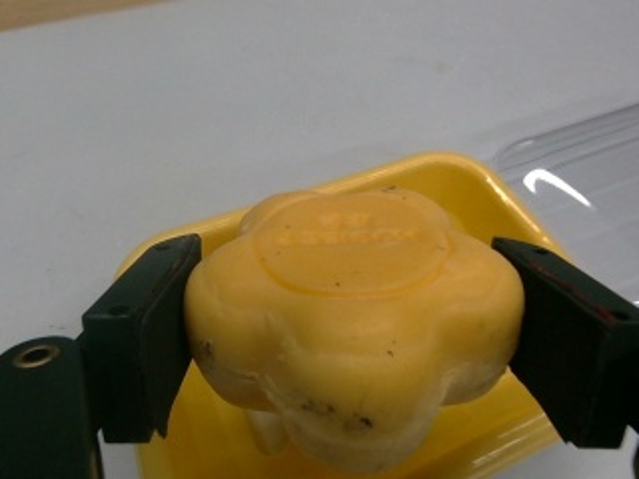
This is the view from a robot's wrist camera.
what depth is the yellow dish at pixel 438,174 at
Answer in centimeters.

15.4 centimeters

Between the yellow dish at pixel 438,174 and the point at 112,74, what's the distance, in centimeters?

18.2 centimeters

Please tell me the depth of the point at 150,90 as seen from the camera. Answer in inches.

8.7 inches

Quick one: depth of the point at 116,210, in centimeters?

17.8 centimeters

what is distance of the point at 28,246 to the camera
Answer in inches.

6.5 inches

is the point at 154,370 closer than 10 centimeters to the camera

yes

